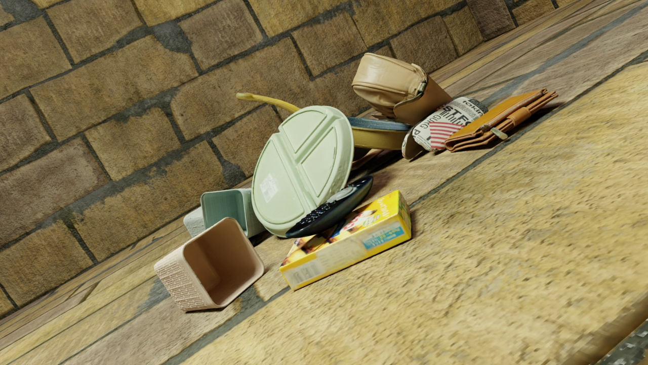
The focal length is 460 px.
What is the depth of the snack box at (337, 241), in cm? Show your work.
Endpoints: (281, 273), (410, 211)
True size ≈ 15.5 cm
Size in the image = √((410 − 281)² + (273 − 211)²) = 143 px
Depth = focal length × true size / size in the image = 460 × 15.5 / 143 = 49.9 cm
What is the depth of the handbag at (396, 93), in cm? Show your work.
Endpoints: (363, 54), (430, 114)
True size ≈ 16.2 cm
Size in the image = √((430 − 363)² + (114 − 54)²) = 90 px
Depth = focal length × true size / size in the image = 460 × 16.2 / 90 = 82.8 cm
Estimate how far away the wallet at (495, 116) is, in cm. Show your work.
Endpoints: (451, 151), (546, 89)
True size ≈ 16.1 cm
Size in the image = √((546 − 451)² + (151 − 89)²) = 113 px
Depth = focal length × true size / size in the image = 460 × 16.1 / 113 = 65.5 cm
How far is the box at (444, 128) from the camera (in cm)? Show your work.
Endpoints: (403, 157), (480, 102)
True size ≈ 16.2 cm
Size in the image = √((480 − 403)² + (157 − 102)²) = 95 px
Depth = focal length × true size / size in the image = 460 × 16.2 / 95 = 78.4 cm
